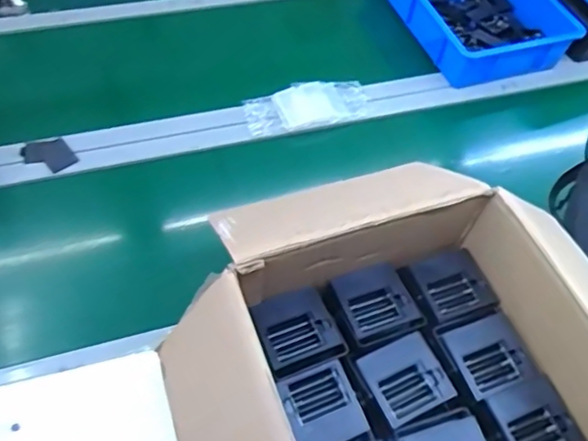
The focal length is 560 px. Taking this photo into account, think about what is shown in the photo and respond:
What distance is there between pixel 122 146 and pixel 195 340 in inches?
19.52

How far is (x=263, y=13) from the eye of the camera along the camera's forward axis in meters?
1.208

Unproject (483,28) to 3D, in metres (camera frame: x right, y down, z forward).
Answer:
(0.386, -0.389, 1.147)

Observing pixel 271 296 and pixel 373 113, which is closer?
pixel 271 296

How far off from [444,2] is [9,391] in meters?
1.083

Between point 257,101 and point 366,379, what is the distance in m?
0.581

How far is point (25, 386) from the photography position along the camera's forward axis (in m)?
0.726

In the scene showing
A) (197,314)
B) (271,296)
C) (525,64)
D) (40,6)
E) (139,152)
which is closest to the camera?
(197,314)

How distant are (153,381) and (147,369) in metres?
0.019

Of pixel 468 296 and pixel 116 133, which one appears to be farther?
pixel 116 133

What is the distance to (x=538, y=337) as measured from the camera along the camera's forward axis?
66.8cm

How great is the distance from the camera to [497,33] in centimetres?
113.6

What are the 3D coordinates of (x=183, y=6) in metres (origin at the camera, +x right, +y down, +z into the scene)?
(-0.240, -0.464, 1.225)

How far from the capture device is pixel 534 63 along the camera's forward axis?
1.086 meters

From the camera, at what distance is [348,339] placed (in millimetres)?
657

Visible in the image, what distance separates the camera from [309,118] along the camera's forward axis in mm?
1007

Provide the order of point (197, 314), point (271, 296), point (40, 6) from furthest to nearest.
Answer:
point (40, 6), point (271, 296), point (197, 314)

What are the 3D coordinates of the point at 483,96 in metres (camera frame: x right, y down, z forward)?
(0.369, -0.241, 1.099)

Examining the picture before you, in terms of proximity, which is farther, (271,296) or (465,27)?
(465,27)

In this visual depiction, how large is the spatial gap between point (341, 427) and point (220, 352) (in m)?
0.155

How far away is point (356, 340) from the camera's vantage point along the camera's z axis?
64.5 cm

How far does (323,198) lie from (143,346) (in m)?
0.313

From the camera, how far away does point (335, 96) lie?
103.5 cm
